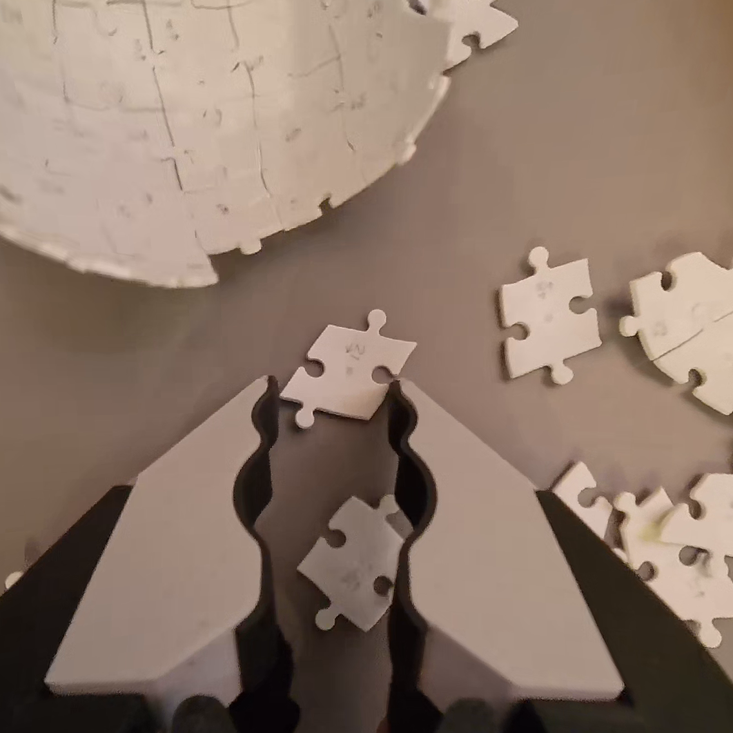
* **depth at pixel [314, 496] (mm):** 149
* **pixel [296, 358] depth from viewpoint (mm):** 158
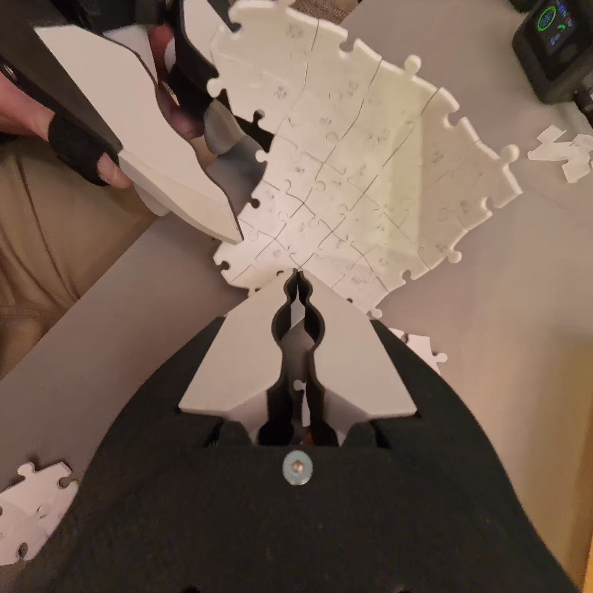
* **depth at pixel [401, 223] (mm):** 122
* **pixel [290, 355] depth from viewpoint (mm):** 147
